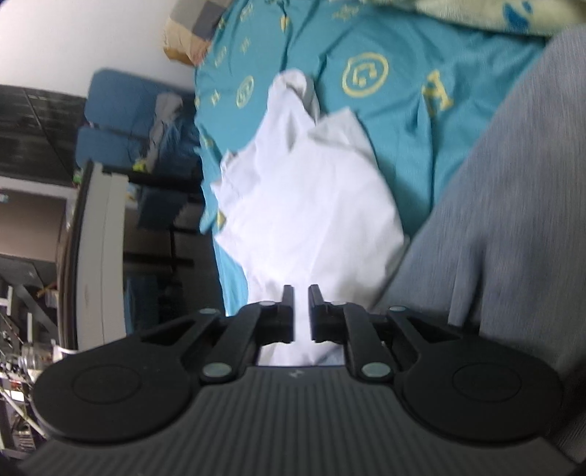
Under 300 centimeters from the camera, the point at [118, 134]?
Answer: yes
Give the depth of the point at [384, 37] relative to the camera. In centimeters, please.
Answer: Its depth is about 31.2 centimeters.
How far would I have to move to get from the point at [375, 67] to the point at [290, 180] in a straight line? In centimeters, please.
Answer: Just about 19.3 centimeters.
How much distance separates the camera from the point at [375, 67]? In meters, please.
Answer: 0.306 meters from the camera.
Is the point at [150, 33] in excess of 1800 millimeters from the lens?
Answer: no
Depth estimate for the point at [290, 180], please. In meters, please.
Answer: About 0.333 meters.
